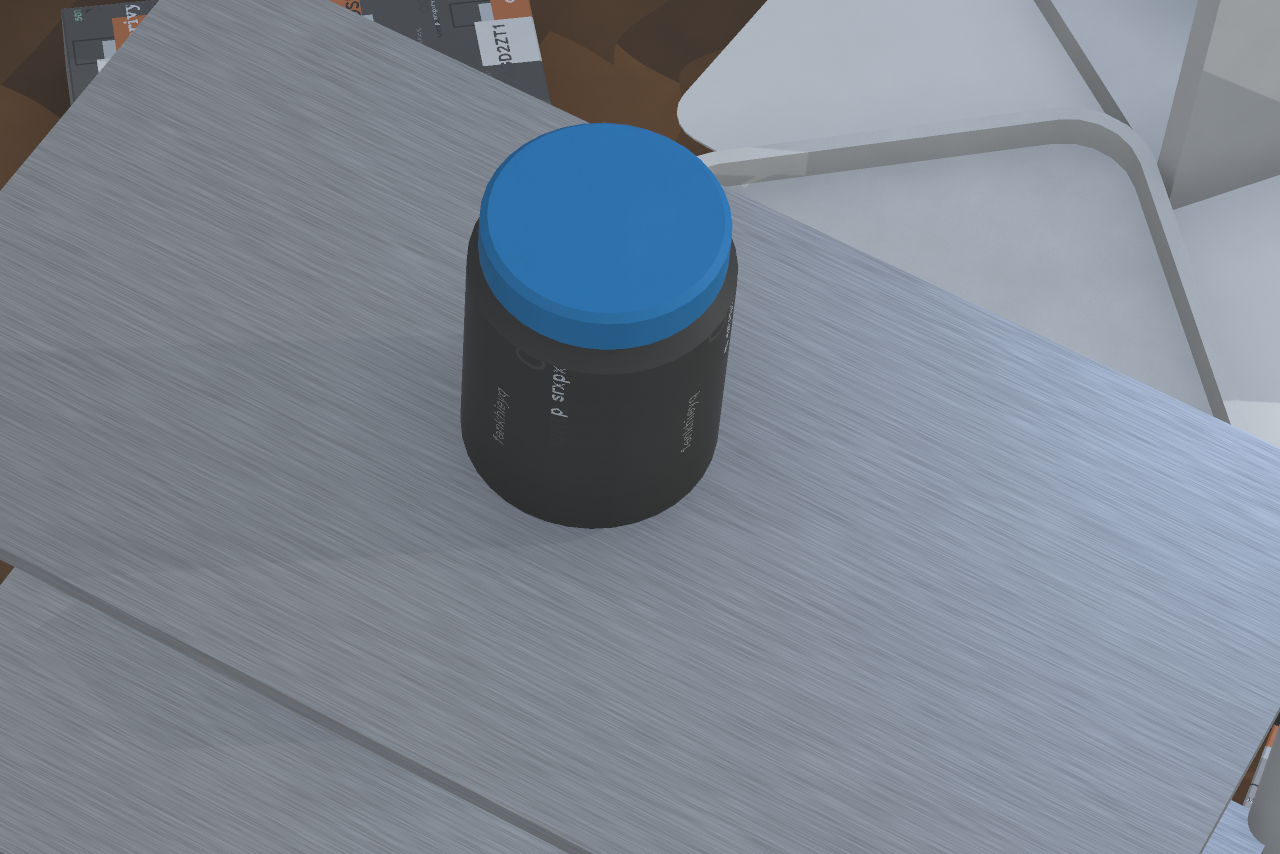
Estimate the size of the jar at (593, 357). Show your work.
Real size ≈ 11.2 cm
Opposite edges: (578, 527), (615, 124)
Apparent size = √((615 − 578)² + (527 − 124)²) = 405 px
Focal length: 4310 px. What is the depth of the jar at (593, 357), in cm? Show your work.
Distance = focal length × real size ÷ apparent size = 4310 × 11.2 ÷ 405 = 119.2 cm
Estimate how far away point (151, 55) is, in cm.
125.2
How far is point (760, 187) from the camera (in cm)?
169.6
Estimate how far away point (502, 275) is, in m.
1.094
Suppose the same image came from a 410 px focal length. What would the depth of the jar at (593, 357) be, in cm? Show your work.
Distance = focal length × real size ÷ apparent size = 410 × 11.2 ÷ 405 = 11.3 cm
